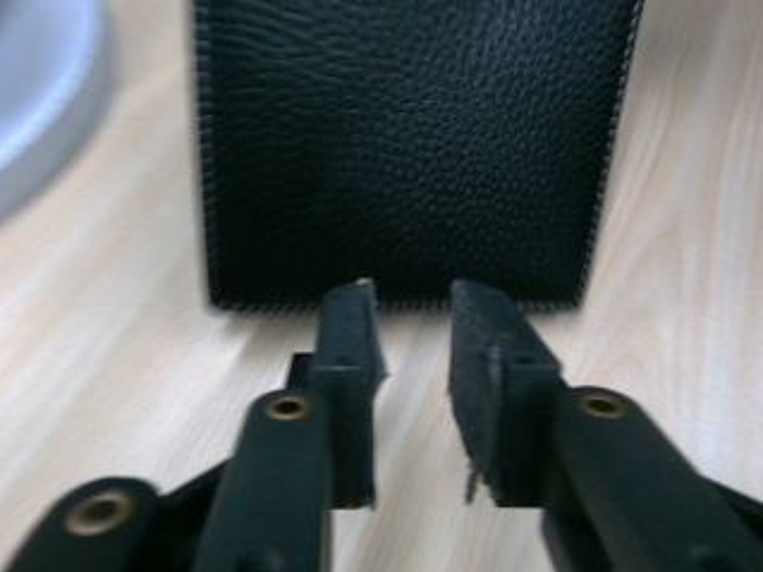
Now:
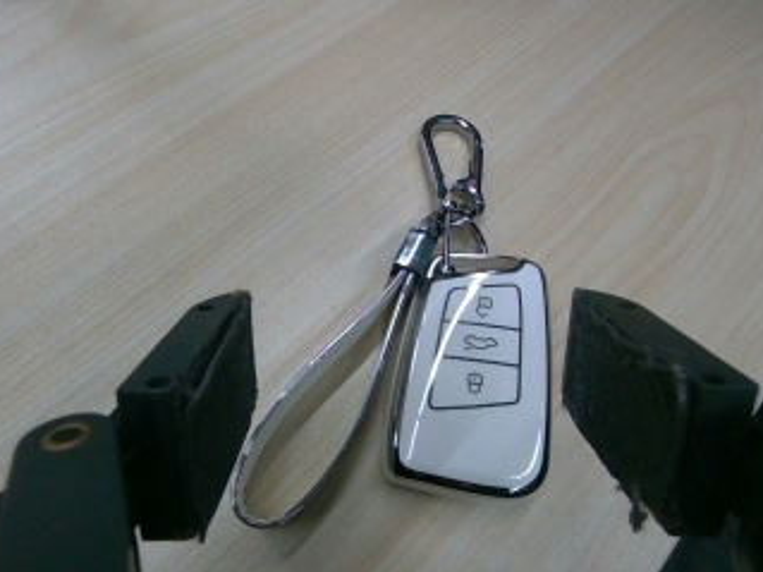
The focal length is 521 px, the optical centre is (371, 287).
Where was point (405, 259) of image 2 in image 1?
out of view
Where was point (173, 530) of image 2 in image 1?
on the gripper
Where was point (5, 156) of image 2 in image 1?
out of view
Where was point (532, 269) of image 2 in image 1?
out of view
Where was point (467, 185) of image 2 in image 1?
out of view
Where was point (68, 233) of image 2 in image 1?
out of view
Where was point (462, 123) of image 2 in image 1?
out of view
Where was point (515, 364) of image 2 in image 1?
out of view
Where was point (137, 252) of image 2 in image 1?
out of view
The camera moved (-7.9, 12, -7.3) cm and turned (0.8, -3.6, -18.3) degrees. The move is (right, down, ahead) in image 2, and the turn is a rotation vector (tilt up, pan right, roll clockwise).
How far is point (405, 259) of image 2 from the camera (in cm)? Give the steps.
Same point in image 1: out of view, so can't triangulate
Depth ≈ 14.8 cm
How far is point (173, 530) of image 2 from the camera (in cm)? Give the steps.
Same point in image 1: it moves with the camera, so can't triangulate
Depth ≈ 6.9 cm
